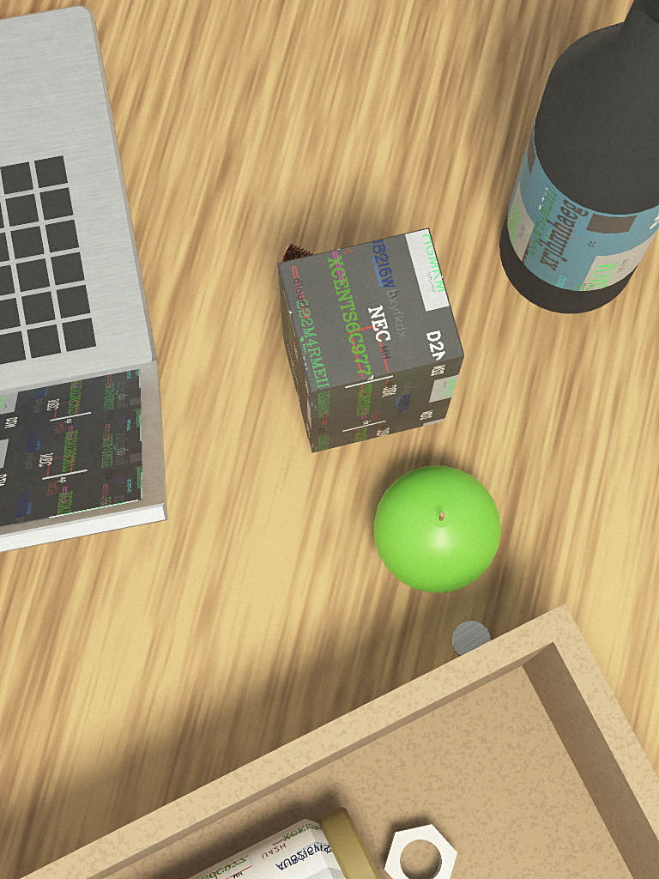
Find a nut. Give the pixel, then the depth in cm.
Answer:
(426, 835), 80.8 cm

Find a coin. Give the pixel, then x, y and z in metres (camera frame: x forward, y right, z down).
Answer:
[469, 636], at (0.848, 0.073, 0.102)

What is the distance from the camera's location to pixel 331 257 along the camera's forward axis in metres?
0.762

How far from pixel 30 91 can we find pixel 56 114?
0.067ft

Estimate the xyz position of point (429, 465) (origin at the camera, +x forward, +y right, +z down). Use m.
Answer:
(0.871, 0.053, 0.014)

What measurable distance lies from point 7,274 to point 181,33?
0.174m

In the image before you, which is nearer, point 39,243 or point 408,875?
point 408,875

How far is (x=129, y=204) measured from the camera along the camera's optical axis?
35.49 inches

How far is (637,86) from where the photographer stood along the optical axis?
666 millimetres

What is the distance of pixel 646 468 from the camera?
2.858 feet

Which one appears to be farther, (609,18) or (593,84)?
(609,18)

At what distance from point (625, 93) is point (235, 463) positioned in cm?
30.5

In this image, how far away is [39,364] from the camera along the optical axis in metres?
0.870

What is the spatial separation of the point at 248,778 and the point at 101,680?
0.155 metres

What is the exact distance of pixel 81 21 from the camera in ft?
3.004

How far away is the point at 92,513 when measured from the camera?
2.260ft

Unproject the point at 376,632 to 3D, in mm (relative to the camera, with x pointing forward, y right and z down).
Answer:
(851, 24, 101)

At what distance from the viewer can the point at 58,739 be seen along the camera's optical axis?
2.747ft

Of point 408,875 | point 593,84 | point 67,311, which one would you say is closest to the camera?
point 593,84
